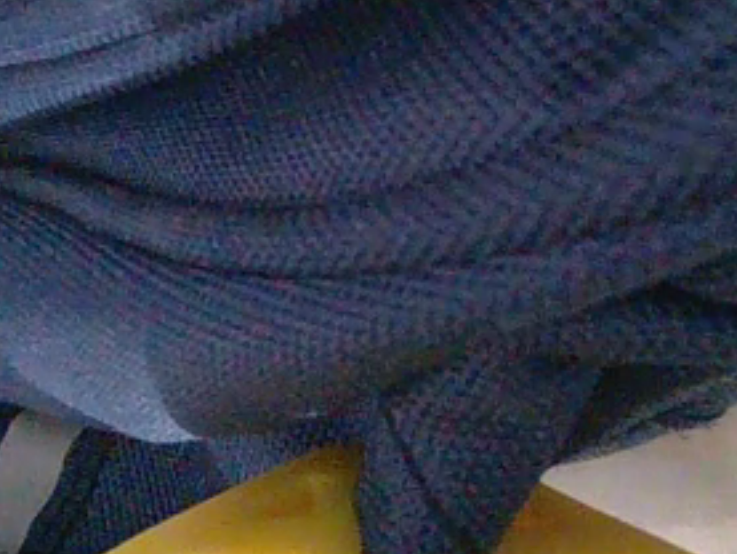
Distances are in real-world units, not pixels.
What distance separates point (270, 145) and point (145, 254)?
0.054ft

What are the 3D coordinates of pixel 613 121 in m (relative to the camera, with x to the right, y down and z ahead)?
(0.014, -0.009, 0.060)

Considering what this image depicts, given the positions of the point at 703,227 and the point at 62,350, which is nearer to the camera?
the point at 703,227

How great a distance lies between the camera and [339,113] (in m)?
0.068

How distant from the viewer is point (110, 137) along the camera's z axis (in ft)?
0.274

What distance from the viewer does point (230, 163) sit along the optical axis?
0.246ft

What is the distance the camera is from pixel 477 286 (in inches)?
2.59

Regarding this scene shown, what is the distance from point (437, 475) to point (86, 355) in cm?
3.3

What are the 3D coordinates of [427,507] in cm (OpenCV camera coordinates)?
(0.4, 1.5, 7.2)

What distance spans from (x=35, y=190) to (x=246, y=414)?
1.13 inches

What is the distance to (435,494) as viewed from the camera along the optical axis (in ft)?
0.235

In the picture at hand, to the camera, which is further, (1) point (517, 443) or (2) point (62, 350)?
(2) point (62, 350)

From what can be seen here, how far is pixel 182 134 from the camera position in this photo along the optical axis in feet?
0.257

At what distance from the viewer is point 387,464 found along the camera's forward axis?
74 mm

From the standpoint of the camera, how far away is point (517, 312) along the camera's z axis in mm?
65

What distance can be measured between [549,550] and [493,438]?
1.2cm

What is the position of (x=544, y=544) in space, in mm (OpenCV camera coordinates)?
(13, 19, 78)

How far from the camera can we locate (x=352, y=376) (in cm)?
7.2

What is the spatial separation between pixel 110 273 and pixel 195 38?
22mm
